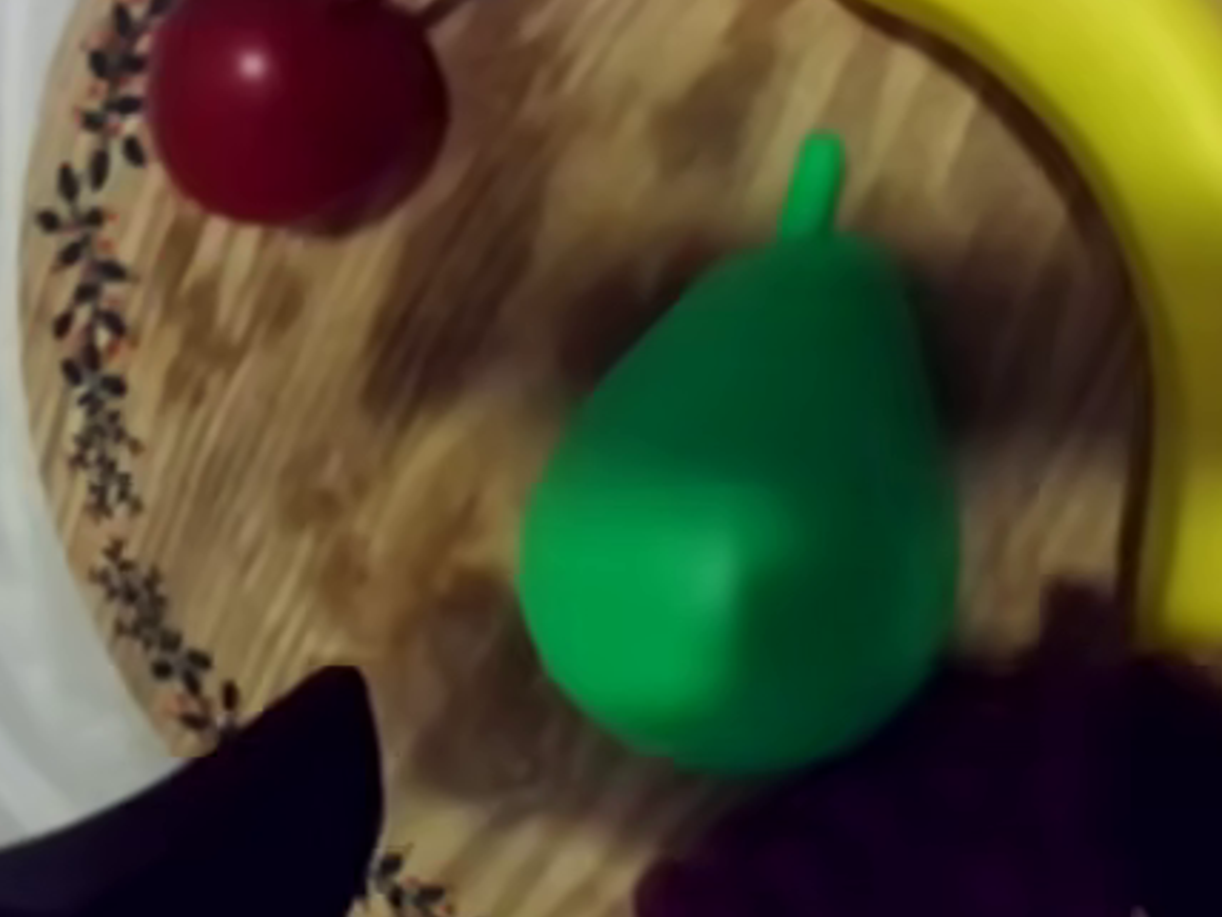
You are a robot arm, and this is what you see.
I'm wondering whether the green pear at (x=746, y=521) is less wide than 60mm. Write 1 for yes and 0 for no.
0

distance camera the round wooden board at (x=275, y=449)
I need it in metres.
~0.226m

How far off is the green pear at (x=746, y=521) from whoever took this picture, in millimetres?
~147mm

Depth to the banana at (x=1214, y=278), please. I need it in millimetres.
~147mm

